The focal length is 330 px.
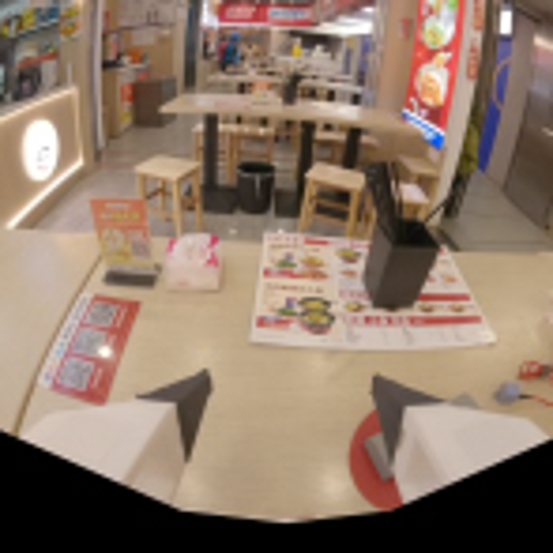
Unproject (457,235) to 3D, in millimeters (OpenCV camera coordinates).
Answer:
(1495, -300, 2425)

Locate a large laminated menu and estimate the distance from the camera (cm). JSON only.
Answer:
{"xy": [336, 299], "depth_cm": 54.4}

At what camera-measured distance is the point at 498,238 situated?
2.42m

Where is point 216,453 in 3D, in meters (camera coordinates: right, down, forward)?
(-0.068, 0.204, 0.331)

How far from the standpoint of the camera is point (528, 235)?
2542 millimetres

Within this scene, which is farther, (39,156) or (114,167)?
(114,167)

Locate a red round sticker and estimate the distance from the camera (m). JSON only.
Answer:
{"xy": [370, 468], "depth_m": 0.321}

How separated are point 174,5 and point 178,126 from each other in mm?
1962

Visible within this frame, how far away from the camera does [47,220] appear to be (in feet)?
6.63

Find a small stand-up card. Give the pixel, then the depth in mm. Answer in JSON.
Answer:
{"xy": [122, 227], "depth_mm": 486}

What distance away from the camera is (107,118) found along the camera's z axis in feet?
11.41

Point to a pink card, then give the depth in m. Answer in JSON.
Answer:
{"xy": [193, 261], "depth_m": 0.519}

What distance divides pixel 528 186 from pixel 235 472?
13.209 ft

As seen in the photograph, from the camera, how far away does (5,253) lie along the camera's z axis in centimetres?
53.9

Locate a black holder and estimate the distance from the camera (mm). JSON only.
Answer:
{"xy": [400, 257], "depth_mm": 465}

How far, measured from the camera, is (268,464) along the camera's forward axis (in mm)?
325

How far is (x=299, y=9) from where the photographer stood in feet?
17.25

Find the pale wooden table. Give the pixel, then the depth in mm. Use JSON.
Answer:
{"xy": [242, 370], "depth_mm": 426}

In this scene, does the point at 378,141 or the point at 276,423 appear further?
the point at 378,141

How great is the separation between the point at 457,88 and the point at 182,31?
14.414 feet

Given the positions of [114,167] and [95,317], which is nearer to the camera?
[95,317]

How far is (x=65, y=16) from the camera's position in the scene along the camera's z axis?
5.174ft

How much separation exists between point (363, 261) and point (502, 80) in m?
4.40
